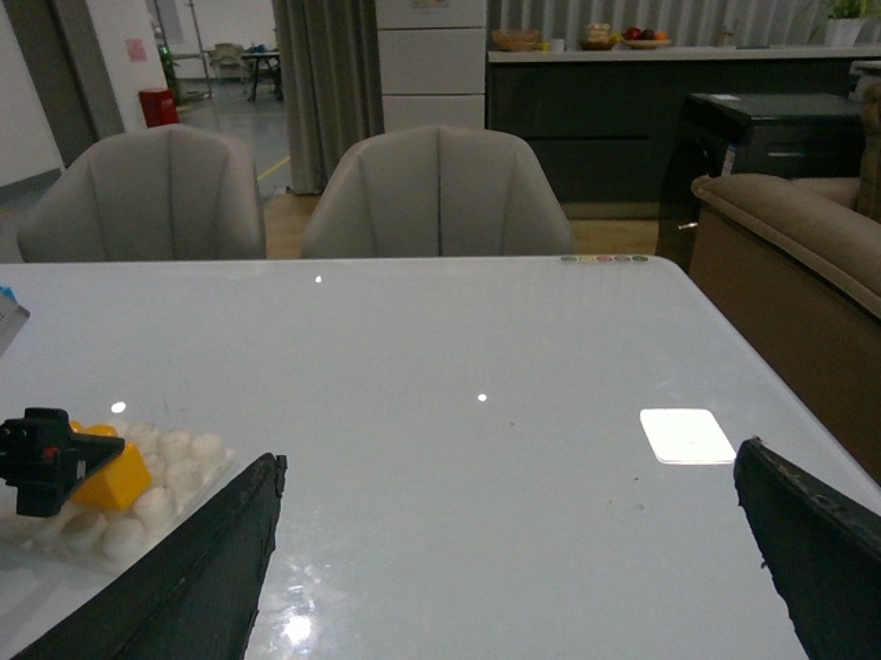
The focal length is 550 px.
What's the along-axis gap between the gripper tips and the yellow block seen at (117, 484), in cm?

Around 19.7cm

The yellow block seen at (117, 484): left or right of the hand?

Left

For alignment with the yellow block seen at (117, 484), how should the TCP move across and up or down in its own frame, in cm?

Left: 23.2cm and down: 20.7cm

